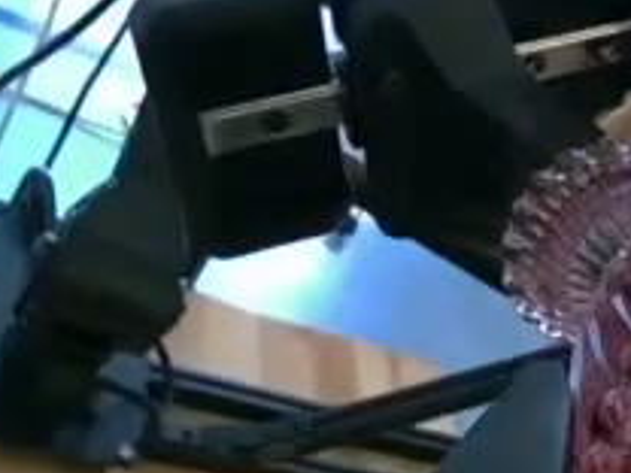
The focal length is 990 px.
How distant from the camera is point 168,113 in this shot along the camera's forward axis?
0.202 m

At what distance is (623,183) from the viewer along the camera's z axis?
15.4 centimetres

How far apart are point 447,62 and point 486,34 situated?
1.1 centimetres

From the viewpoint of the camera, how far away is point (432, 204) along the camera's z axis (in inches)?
8.19

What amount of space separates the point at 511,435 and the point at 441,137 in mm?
121

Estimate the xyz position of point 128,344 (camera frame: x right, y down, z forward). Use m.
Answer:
(-0.108, 0.065, 0.622)

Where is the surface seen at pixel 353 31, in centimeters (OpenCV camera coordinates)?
(0.8, -4.1, 20.1)

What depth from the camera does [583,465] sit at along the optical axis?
86 millimetres

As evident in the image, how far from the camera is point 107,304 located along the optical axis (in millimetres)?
598

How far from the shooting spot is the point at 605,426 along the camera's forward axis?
86 millimetres

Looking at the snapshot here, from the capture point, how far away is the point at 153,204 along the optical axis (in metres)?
0.600

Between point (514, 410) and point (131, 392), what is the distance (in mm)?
617

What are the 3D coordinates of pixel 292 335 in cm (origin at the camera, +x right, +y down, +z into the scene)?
(-1.5, 8.4, 86.1)

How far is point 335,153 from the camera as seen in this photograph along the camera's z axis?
0.219 metres

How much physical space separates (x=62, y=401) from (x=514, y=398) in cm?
58.7

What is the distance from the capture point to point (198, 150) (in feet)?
0.682
